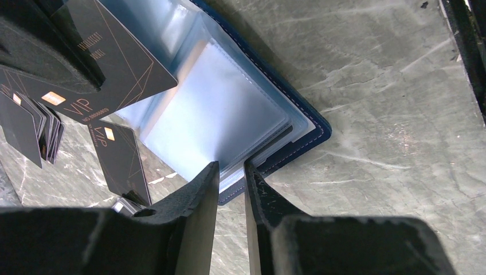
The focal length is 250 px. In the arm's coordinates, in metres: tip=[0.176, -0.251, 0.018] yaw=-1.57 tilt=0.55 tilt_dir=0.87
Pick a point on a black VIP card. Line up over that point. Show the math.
Black VIP card: pixel (112, 137)
Going straight down, the gripper lands at: (232, 167)
Error right in the picture ≈ -0.116 m
Error up in the picture ≈ -0.013 m (measured parallel to the ground, though from here the point appears above the landing spot)
Picture right, in the arm's axes = (cos(yaw), sin(yaw)) = (cos(-1.57), sin(-1.57)) = (0.001, -1.000)
Picture up, in the arm's axes = (-sin(yaw), cos(yaw)) = (1.000, 0.001)
Move = error right × picture right + error up × picture up = -0.116 × (0.001, -1.000) + (-0.013) × (1.000, 0.001) = (-0.013, 0.116) m
Target = tip + move = (0.176, -0.251) + (-0.013, 0.116) = (0.163, -0.135) m
Length of the move = √((-0.013)² + 0.116²) = 0.117 m
Already lined up (within 0.02 m)? 0.117 ≥ 0.02, so no
